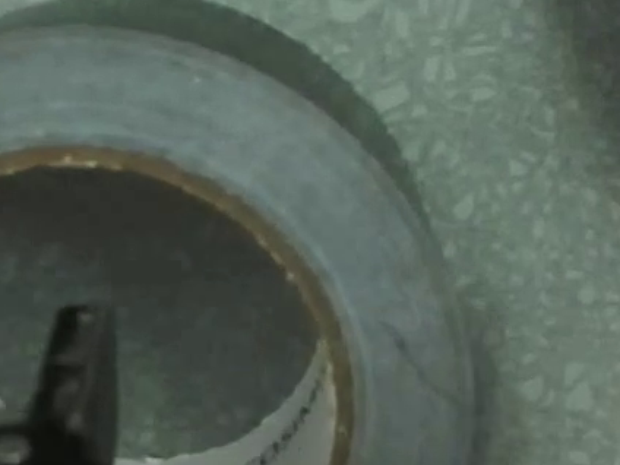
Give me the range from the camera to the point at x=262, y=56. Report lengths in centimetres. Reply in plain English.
Along the camera's viewing axis, the point at x=262, y=56 is 16 cm out.
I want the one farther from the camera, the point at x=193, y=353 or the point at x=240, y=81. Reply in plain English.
Between the point at x=193, y=353 and the point at x=240, y=81, the one lying at greater depth is the point at x=193, y=353.
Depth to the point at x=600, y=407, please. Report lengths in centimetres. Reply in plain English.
The point at x=600, y=407 is at a depth of 22 cm.
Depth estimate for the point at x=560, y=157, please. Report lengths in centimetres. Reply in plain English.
The picture puts the point at x=560, y=157 at a depth of 20 cm.
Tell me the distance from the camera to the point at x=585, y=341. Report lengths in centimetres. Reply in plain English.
The range from the camera to the point at x=585, y=341 is 21 cm.
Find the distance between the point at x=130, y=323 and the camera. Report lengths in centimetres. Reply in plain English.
From the lens, the point at x=130, y=323 is about 21 cm away.
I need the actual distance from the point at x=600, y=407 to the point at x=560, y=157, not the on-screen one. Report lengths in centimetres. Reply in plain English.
The estimated distance from the point at x=560, y=157 to the point at x=600, y=407 is 5 cm.
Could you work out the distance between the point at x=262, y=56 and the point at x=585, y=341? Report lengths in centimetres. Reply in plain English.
Measured point to point, the point at x=262, y=56 and the point at x=585, y=341 are 9 cm apart.
